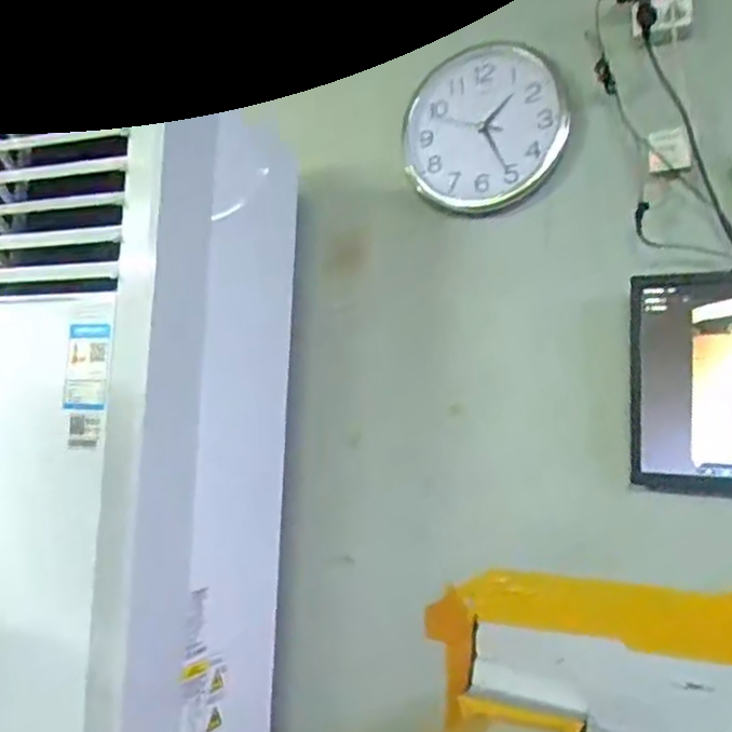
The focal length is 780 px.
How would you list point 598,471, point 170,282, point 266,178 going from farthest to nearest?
point 598,471 → point 266,178 → point 170,282

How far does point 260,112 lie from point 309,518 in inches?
30.17

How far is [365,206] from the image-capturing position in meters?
1.457

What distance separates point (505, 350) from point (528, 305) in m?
0.093

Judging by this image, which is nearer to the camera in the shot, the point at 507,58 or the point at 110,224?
the point at 110,224

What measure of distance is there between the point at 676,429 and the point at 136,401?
77.7cm

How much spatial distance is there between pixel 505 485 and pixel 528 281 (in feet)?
1.229

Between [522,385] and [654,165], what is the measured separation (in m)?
0.423

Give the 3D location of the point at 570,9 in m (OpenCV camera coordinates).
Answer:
(0.347, -0.606, 1.318)

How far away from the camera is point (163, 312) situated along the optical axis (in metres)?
0.985

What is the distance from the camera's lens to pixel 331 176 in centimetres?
144.8

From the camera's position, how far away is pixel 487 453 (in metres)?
1.432

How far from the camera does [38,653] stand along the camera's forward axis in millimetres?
1041

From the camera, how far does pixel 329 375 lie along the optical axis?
1517 mm

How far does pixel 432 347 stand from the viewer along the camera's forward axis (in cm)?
146.1

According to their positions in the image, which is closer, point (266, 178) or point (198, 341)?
point (198, 341)

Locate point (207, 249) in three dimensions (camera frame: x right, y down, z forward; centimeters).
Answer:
(-21.4, -15.7, 105.1)

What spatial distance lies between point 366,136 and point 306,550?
81.3cm

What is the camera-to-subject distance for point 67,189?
1.109m

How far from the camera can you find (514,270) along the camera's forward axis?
135.7 cm

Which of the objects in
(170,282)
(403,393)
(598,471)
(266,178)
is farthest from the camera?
(403,393)

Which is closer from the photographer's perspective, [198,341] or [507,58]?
[198,341]

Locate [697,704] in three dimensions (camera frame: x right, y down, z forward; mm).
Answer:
(478, 487, 1118)
